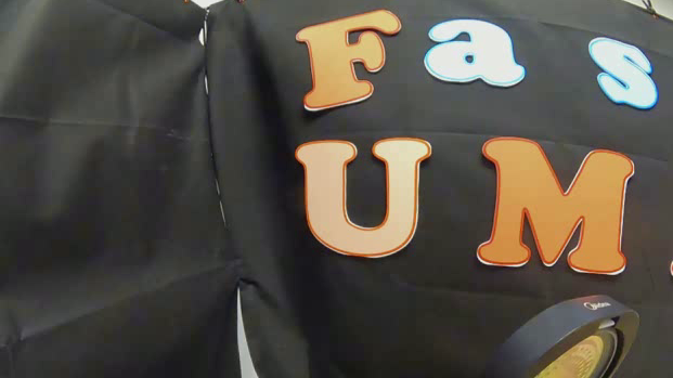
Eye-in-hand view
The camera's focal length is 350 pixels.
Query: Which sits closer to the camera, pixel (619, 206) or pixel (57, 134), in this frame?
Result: I'd say pixel (57, 134).
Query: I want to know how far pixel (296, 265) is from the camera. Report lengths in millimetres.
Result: I'd say 936 mm.
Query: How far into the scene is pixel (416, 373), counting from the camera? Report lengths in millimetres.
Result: Estimated at 751 mm.
